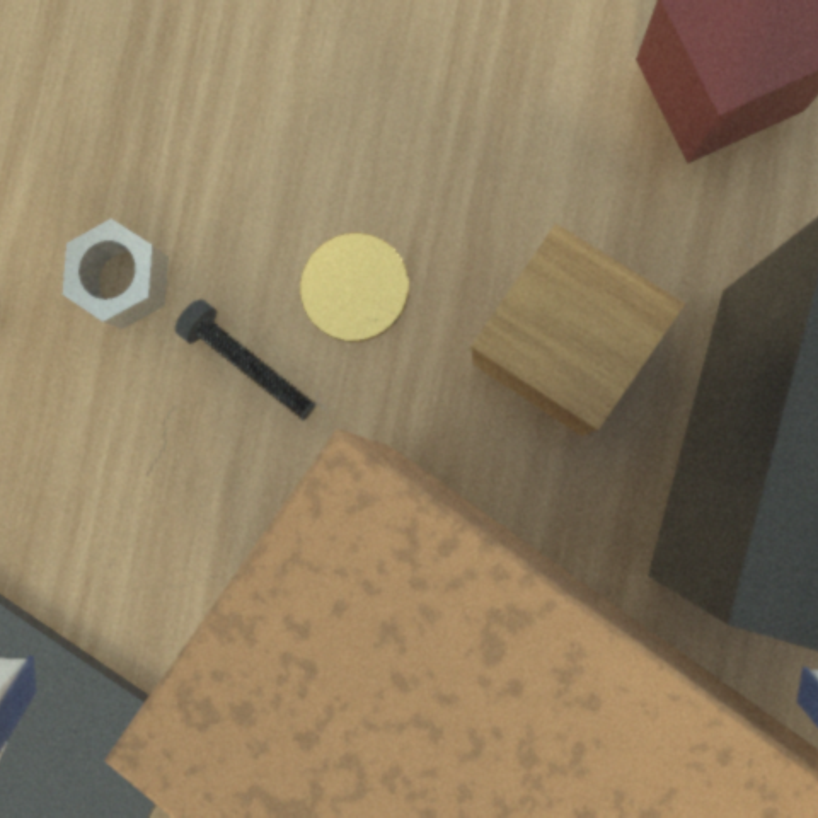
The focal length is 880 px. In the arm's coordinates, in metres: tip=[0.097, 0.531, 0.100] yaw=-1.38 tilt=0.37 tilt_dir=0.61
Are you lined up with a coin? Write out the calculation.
Coin: pixel (355, 287)
Where the gripper would land: (419, 675)
Offset right in the image ≈ -0.019 m
Offset up in the image ≈ 0.065 m
Image right, in the arm's axes = (cos(yaw), sin(yaw)) = (cos(-1.38), sin(-1.38)) = (0.190, -0.982)
Image up, in the arm's axes = (-sin(yaw), cos(yaw)) = (0.982, 0.190)
Move = offset right × image right + offset up × image up = -0.019 × (0.190, -0.982) + 0.065 × (0.982, 0.190) = (0.060, 0.031) m
New position = tip + move = (0.097, 0.531) + (0.060, 0.031) = (0.157, 0.562) m
Length of the move = √(0.060² + 0.031²) = 0.068 m
Lined up (within 0.02 m)? 0.068 ≥ 0.02, so no
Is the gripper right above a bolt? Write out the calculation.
Bolt: pixel (239, 357)
Where the gripper would land: (419, 675)
Offset right in the image ≈ -0.043 m
Offset up in the image ≈ 0.050 m
Image right, in the arm's axes = (cos(yaw), sin(yaw)) = (cos(-1.38), sin(-1.38)) = (0.190, -0.982)
Image up, in the arm's axes = (-sin(yaw), cos(yaw)) = (0.982, 0.190)
Move = offset right × image right + offset up × image up = -0.043 × (0.190, -0.982) + 0.050 × (0.982, 0.190) = (0.041, 0.052) m
New position = tip + move = (0.097, 0.531) + (0.041, 0.052) = (0.138, 0.583) m
Length of the move = √(0.041² + 0.052²) = 0.066 m
Lined up (within 0.02 m)? 0.066 ≥ 0.02, so no
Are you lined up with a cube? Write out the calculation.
Cube: pixel (573, 331)
Where the gripper would land: (419, 675)
Offset right in the image ≈ 0.023 m
Offset up in the image ≈ 0.052 m
Image right, in the arm's axes = (cos(yaw), sin(yaw)) = (cos(-1.38), sin(-1.38)) = (0.190, -0.982)
Image up, in the arm's axes = (-sin(yaw), cos(yaw)) = (0.982, 0.190)
Move = offset right × image right + offset up × image up = 0.023 × (0.190, -0.982) + 0.052 × (0.982, 0.190) = (0.055, -0.013) m
New position = tip + move = (0.097, 0.531) + (0.055, -0.013) = (0.152, 0.518) m
Length of the move = √(0.055² + (-0.013)²) = 0.057 m
Lined up (within 0.02 m)? 0.057 ≥ 0.02, so no
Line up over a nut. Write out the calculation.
Nut: pixel (91, 266)
Where the gripper would land: (419, 675)
Offset right in the image ≈ -0.077 m
Offset up in the image ≈ 0.070 m
Image right, in the arm's axes = (cos(yaw), sin(yaw)) = (cos(-1.38), sin(-1.38)) = (0.190, -0.982)
Image up, in the arm's axes = (-sin(yaw), cos(yaw)) = (0.982, 0.190)
Move = offset right × image right + offset up × image up = -0.077 × (0.190, -0.982) + 0.070 × (0.982, 0.190) = (0.054, 0.089) m
New position = tip + move = (0.097, 0.531) + (0.054, 0.089) = (0.151, 0.620) m
Length of the move = √(0.054² + 0.089²) = 0.104 m
Already lined up (within 0.02 m)? 0.104 ≥ 0.02, so no
